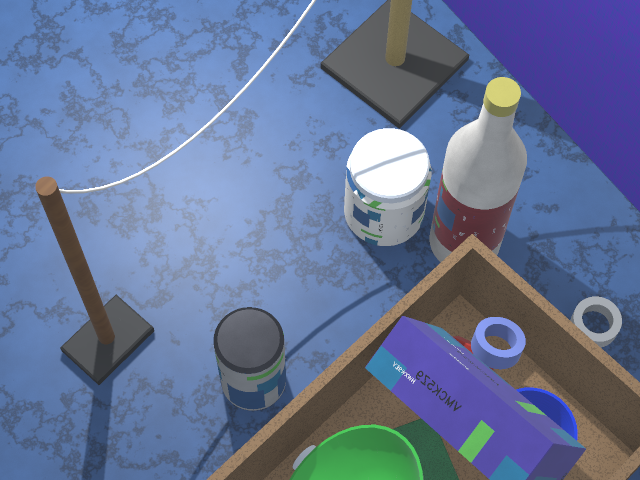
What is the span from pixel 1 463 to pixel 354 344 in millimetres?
374

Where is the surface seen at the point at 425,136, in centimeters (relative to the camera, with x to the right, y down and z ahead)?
(11.7, -11.5, 143.7)

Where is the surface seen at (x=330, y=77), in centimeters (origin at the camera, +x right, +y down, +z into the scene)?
(1.2, -18.4, 146.8)

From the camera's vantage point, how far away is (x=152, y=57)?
147.8 cm

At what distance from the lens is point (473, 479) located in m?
1.27

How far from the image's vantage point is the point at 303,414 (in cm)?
120.6

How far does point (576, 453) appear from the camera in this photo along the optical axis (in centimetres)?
114.7

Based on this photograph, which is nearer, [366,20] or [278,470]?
[278,470]

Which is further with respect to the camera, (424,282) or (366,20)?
(366,20)

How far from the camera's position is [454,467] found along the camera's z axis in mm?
1277

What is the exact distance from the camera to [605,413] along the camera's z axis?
1.27 meters

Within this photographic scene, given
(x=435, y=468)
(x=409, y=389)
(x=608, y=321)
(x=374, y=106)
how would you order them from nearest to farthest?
(x=409, y=389) < (x=435, y=468) < (x=608, y=321) < (x=374, y=106)

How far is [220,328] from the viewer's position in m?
1.21

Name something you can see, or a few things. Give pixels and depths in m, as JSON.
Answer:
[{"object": "jar", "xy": [387, 187], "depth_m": 1.282}, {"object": "box", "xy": [472, 405], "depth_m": 1.129}]

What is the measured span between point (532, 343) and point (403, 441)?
8.58 inches

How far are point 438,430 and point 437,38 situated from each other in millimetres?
519

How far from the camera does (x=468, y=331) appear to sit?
1337 millimetres

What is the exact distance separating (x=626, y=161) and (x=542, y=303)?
56.8 centimetres
